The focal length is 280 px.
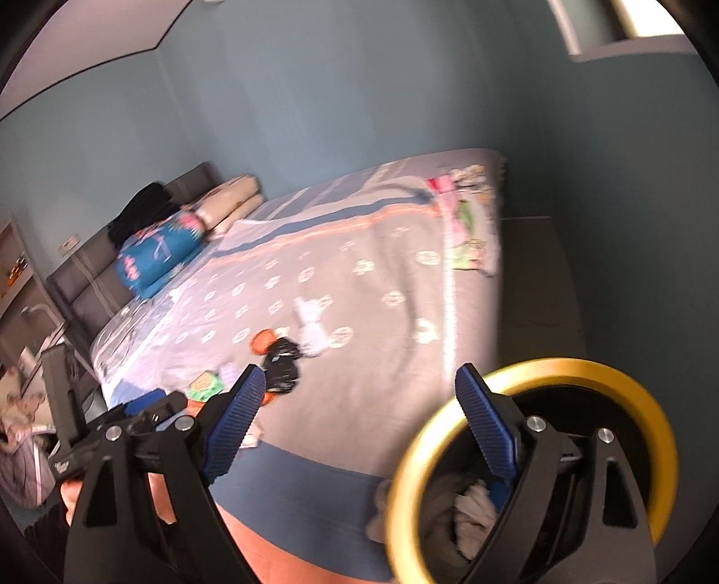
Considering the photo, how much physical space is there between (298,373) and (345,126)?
5.268ft

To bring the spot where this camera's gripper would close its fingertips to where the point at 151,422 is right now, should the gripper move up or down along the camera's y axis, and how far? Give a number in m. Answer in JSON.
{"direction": "down", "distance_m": 0.066}

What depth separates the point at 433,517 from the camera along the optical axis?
194mm

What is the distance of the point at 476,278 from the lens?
0.50 meters

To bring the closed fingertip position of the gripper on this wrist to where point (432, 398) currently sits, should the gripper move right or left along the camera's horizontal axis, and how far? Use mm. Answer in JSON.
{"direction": "right", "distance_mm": 89}

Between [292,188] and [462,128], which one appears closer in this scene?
[462,128]

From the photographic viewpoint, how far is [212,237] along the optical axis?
1745mm

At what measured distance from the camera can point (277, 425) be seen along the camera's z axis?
1.226 feet

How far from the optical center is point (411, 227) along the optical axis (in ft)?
2.05

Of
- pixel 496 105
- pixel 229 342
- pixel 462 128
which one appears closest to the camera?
pixel 229 342

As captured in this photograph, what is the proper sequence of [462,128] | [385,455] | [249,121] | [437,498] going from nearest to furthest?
[437,498] → [385,455] → [462,128] → [249,121]

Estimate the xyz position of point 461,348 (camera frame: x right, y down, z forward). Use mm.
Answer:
(147, 85, 385)

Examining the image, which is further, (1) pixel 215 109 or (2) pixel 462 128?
(1) pixel 215 109

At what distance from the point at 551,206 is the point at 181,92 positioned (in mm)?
3176

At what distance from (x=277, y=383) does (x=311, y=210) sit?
76.9 cm

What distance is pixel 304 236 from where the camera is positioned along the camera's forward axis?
2.978 ft

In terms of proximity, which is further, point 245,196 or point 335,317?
point 245,196

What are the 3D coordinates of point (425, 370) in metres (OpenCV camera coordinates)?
(0.085, 0.106, 0.354)

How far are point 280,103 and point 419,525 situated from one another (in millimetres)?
2146

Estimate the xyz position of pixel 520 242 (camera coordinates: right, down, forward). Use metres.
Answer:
(0.835, -0.257, 1.270)

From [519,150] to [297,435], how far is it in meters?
1.62

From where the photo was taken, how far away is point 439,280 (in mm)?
484

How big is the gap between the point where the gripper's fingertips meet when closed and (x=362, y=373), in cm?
28.4

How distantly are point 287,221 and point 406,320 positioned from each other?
74.8 cm

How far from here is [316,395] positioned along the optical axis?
0.40m

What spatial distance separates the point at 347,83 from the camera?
1319 millimetres

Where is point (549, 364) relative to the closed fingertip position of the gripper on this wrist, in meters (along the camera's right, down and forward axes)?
(0.185, 0.036, 0.092)
